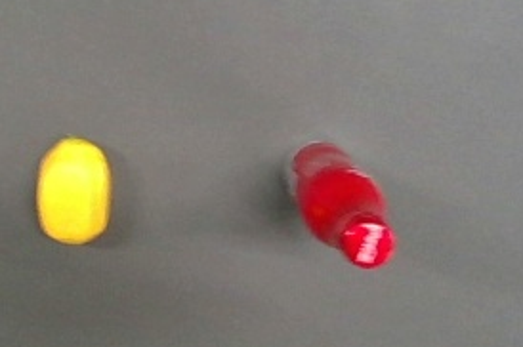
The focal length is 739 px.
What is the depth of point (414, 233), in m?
0.576
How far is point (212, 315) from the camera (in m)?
0.593
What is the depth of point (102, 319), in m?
0.596
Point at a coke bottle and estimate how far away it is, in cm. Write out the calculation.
Location: (340, 201)
Opposite edges: (314, 235), (371, 177)
Span in pixels = √((371 − 314)² + (235 − 177)²) = 81 px
True span ≈ 5.1 cm
Distance = focal length × true span ÷ span in pixels = 739 × 5.1 ÷ 81 = 46.5 cm
